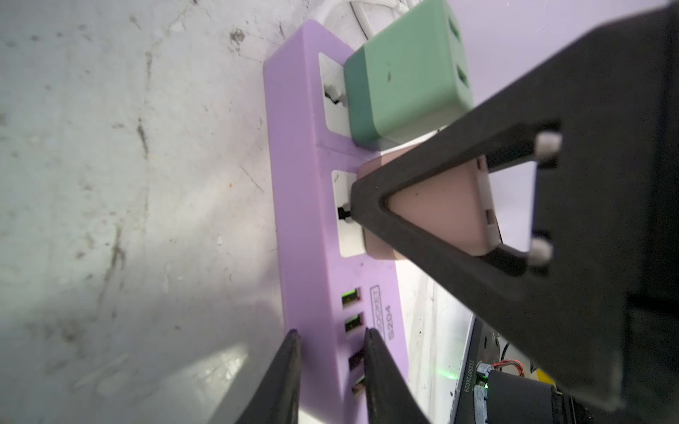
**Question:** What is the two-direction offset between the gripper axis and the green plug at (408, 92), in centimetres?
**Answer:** Right by 3cm, up by 8cm.

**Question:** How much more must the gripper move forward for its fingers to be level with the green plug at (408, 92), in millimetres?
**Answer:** Roughly 40mm.

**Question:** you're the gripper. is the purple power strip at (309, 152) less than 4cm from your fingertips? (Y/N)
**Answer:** N.

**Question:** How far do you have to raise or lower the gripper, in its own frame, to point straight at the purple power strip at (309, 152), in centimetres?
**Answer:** Up by 6cm.

